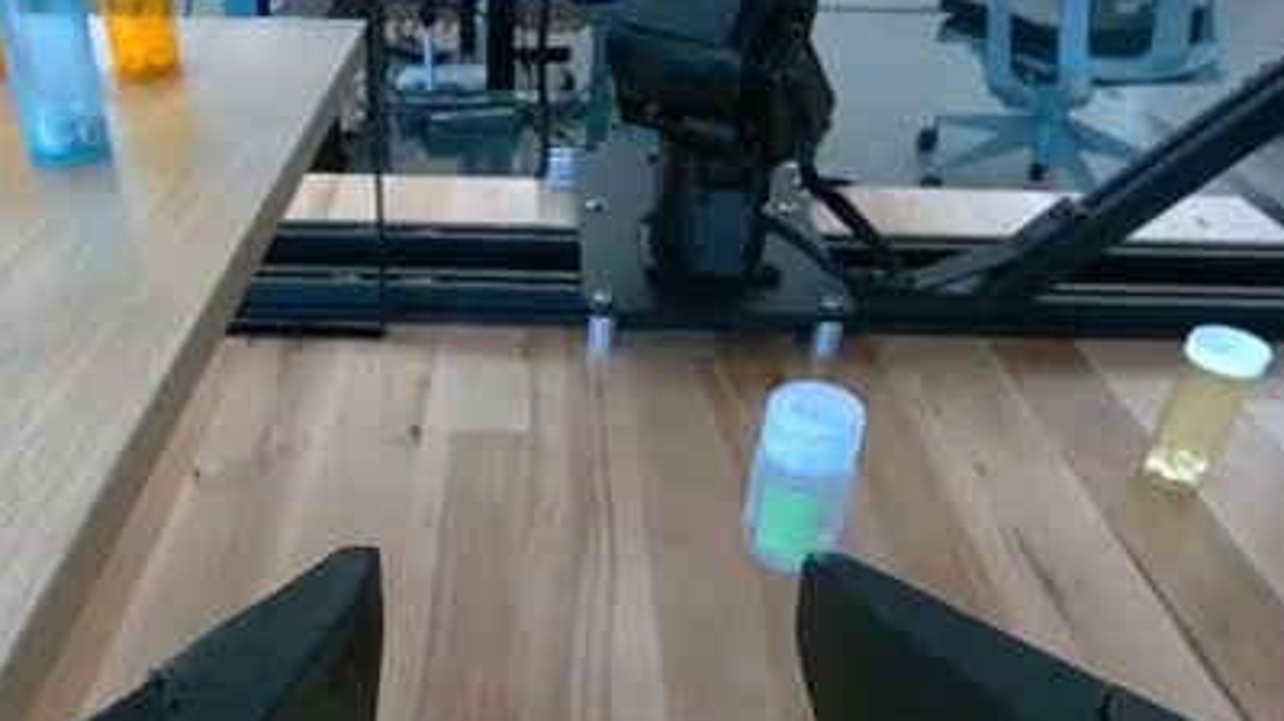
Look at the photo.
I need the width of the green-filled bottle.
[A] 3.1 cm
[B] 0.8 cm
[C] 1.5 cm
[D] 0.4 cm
A
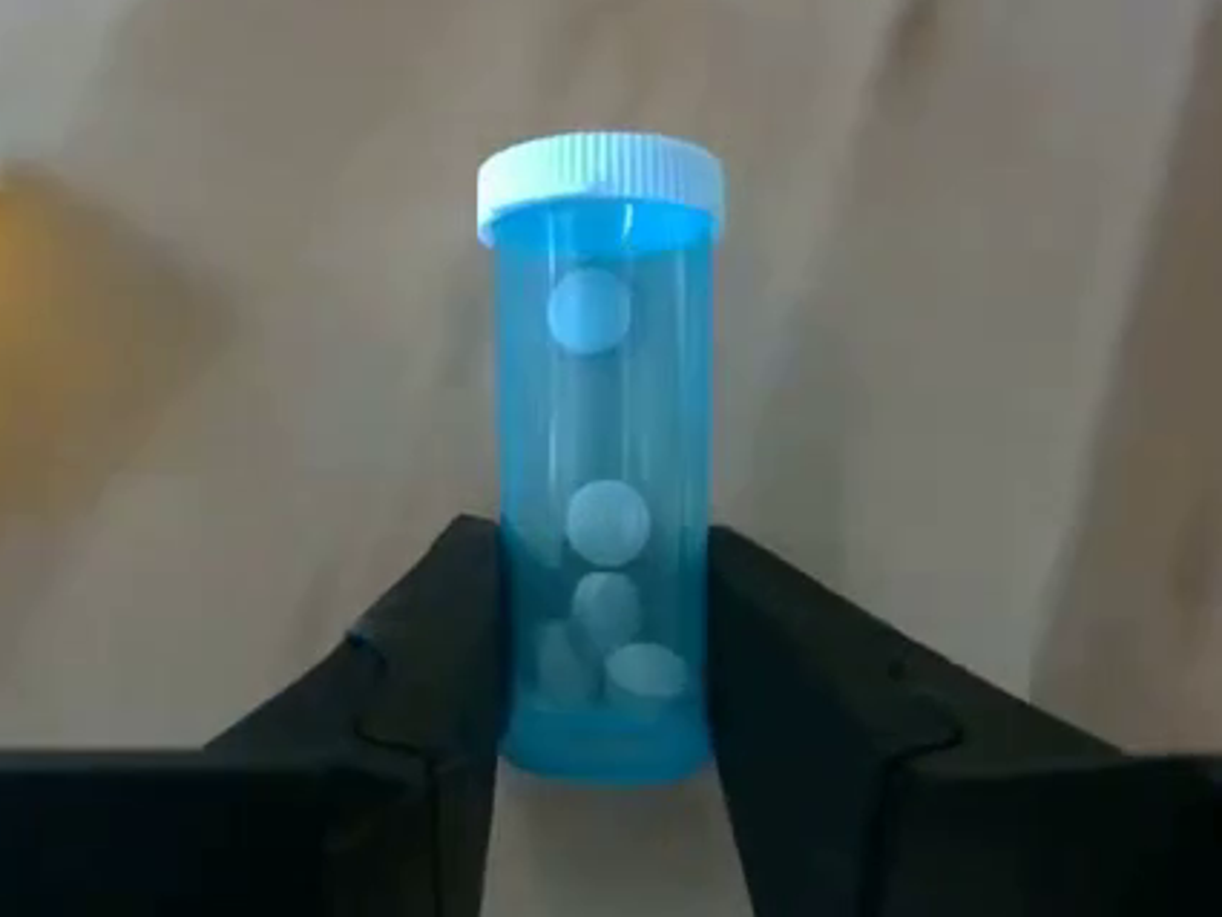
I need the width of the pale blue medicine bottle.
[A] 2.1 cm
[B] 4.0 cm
A
